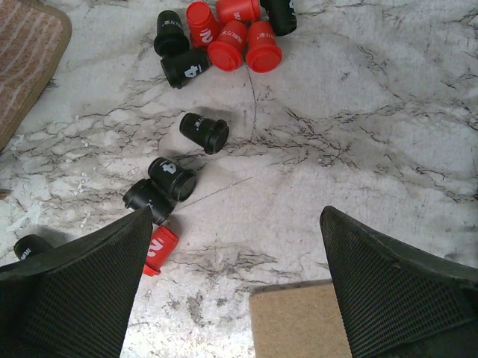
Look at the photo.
Q: Is the brown cloth at 297,324 found to the left or right of the striped cloth at 35,30 in this wrist-cam image?
A: right
Q: To get to the striped cloth at 35,30, what vertical direction in the photo does the brown cloth at 297,324 need to move in?
A: up
